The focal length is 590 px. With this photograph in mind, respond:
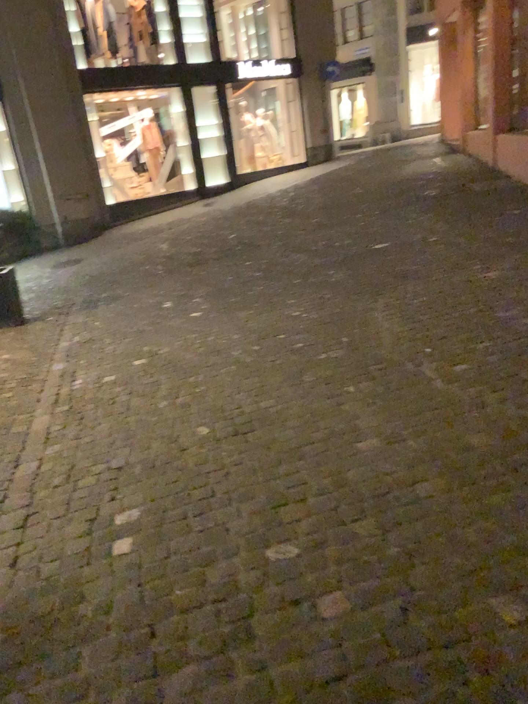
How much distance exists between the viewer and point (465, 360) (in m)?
3.19

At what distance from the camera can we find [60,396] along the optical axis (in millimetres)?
3998

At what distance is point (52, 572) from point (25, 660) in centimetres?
43

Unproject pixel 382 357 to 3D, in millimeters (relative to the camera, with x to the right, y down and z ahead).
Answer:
(708, 78, 3473)

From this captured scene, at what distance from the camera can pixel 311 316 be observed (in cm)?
452

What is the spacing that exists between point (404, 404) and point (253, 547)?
1.15m

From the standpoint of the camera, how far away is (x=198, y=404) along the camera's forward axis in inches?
134

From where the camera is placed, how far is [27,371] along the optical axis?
467 cm

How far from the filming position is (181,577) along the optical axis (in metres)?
1.98

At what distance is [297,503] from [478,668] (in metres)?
0.92

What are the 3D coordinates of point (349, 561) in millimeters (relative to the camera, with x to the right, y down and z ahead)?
(282, 706, 1909)

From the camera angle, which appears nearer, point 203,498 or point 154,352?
point 203,498

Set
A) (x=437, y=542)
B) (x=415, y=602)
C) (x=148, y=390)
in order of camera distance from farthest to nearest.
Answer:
(x=148, y=390) > (x=437, y=542) > (x=415, y=602)

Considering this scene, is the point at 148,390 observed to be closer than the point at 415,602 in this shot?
No

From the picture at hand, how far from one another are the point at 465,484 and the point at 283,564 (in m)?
0.74

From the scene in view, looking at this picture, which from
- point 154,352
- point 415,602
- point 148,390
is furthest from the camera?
point 154,352

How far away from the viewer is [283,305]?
16.3 ft

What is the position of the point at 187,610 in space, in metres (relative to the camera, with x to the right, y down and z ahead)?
(-0.24, 0.83, 1.83)

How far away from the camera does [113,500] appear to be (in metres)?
2.55

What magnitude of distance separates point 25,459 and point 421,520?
2147 mm

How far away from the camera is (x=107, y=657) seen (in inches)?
67.2

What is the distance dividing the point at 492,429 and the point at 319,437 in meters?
0.75
